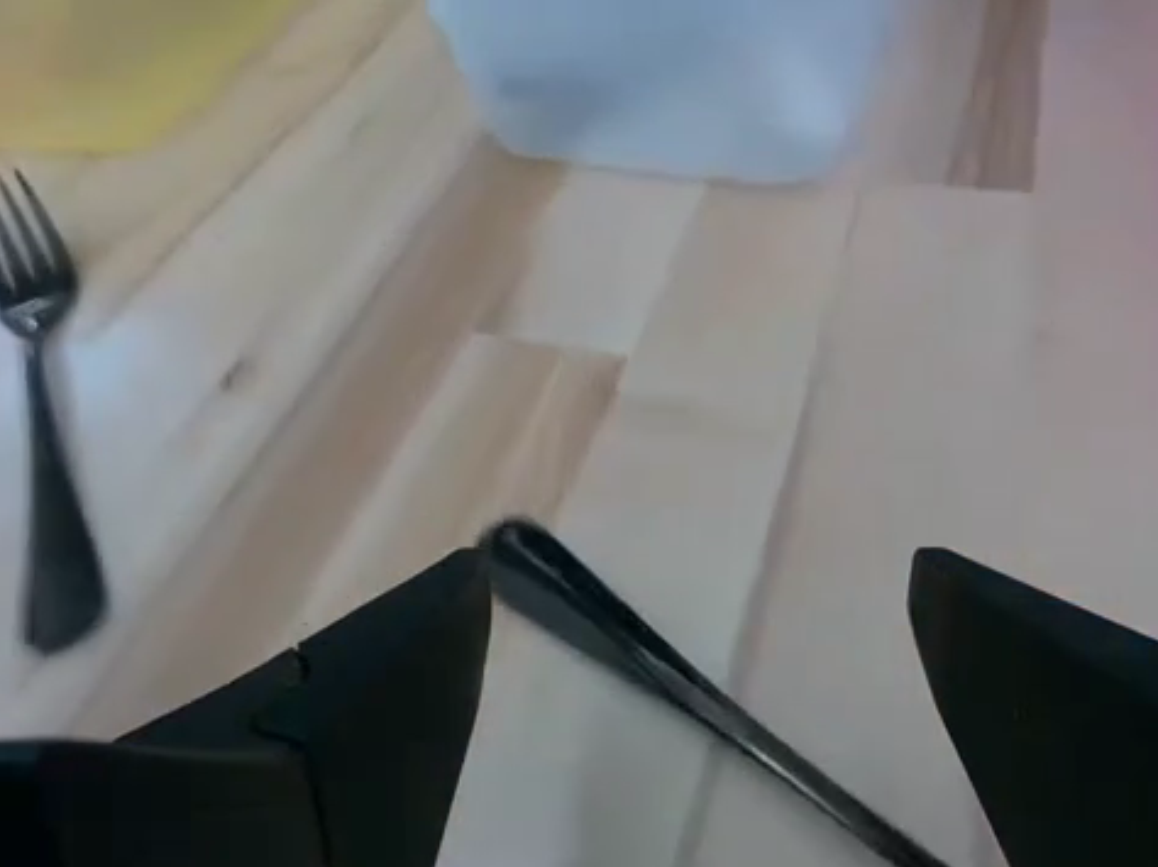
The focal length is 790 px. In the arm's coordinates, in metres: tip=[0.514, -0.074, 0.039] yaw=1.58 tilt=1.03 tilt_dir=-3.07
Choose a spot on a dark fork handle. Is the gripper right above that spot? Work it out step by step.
Dark fork handle: pixel (646, 660)
Where the gripper would land: (711, 692)
Gap right in the image ≈ -0.012 m
Gap up in the image ≈ 0.007 m
Image right, in the arm's axes = (cos(yaw), sin(yaw)) = (cos(1.58), sin(1.58)) = (-0.009, 1.000)
Image up, in the arm's axes = (-sin(yaw), cos(yaw)) = (-1.000, -0.009)
Move = gap right × image right + gap up × image up = -0.012 × (-0.009, 1.000) + 0.007 × (-1.000, -0.009) = (-0.007, -0.012) m
Target = tip + move = (0.514, -0.074) + (-0.007, -0.012) = (0.507, -0.086) m
Distance to move = √((-0.007)² + (-0.012)²) = 0.014 m
Lined up (within 0.02 m)? 0.014 < 0.02, so yes
